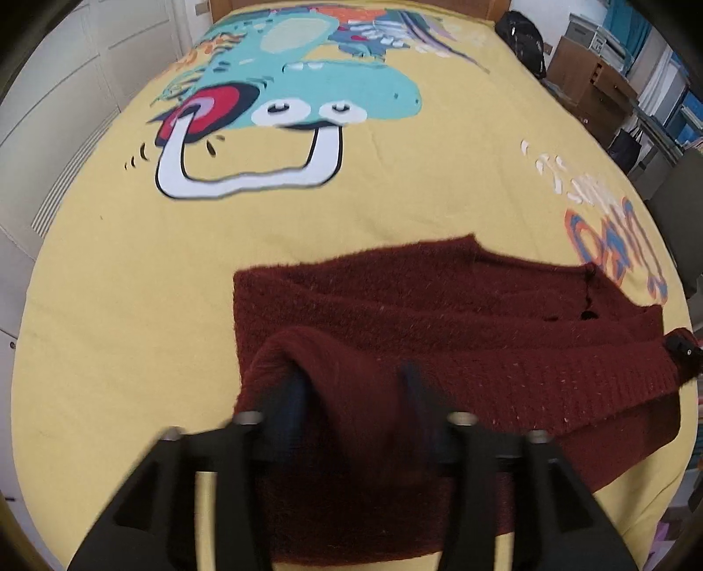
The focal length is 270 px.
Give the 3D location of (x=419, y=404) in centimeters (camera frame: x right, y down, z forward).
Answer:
(2.3, 3.8, 8.8)

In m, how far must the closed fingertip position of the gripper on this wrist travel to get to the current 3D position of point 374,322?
0.040

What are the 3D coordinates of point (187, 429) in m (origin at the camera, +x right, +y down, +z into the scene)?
(-0.122, 0.099, 0.154)

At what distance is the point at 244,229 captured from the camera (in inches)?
8.66

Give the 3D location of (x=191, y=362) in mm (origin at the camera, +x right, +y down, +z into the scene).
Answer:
(-123, 50, 174)

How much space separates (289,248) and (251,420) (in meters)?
0.164

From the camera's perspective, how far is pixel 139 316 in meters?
0.183

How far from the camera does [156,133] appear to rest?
29.7cm

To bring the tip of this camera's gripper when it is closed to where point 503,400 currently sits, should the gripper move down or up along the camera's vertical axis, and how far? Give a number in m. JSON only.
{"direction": "down", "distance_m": 0.025}

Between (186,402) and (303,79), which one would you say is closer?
(186,402)

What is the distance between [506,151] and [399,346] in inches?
13.24

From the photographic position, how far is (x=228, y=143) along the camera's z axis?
10.68 inches

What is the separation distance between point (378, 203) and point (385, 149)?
3.51 inches

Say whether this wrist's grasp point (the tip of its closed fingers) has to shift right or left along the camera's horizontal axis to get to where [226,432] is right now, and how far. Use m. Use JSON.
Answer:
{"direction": "left", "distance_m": 0.037}

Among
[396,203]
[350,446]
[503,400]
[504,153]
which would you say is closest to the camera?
[350,446]

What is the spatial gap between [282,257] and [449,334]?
0.139 metres

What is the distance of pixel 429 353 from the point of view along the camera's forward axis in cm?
16.4

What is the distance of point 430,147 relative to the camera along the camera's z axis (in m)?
0.282

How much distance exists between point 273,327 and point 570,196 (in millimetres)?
423

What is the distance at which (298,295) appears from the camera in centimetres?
16.6

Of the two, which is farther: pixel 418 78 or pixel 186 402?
pixel 418 78

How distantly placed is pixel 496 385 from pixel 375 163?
0.778 feet

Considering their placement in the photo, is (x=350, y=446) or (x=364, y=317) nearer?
(x=350, y=446)

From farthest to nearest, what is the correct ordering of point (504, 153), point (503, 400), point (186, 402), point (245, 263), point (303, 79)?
1. point (303, 79)
2. point (504, 153)
3. point (245, 263)
4. point (186, 402)
5. point (503, 400)

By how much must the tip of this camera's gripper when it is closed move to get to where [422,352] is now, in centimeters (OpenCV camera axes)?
(4.4, 0.1, 3.4)

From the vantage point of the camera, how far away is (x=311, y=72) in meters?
0.377

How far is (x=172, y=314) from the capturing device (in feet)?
0.613
